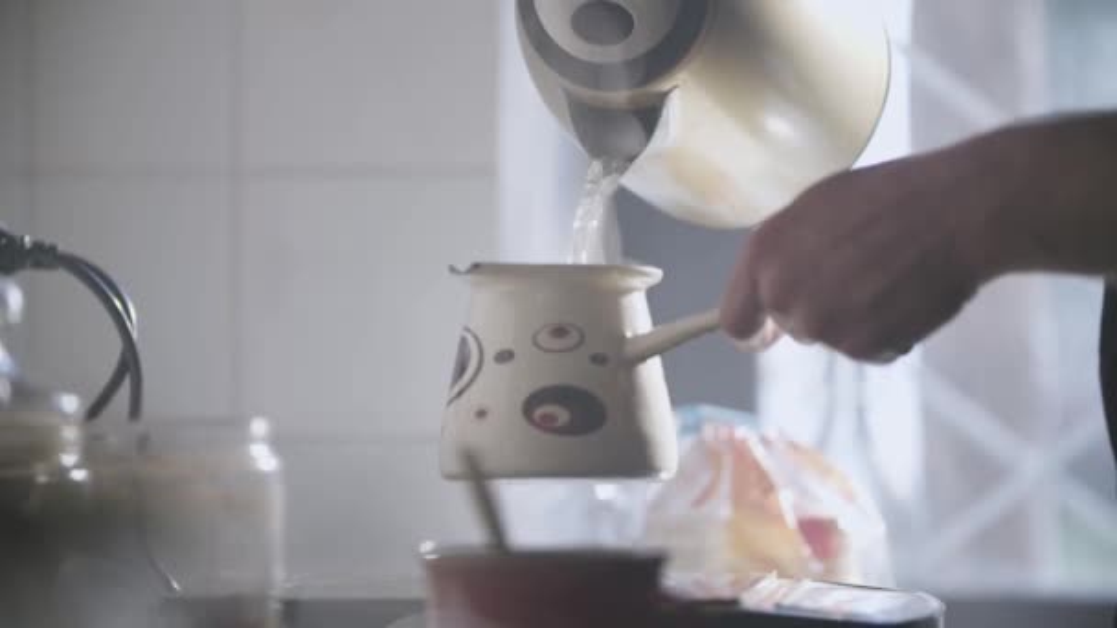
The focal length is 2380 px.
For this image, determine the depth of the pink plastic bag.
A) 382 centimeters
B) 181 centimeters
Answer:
B
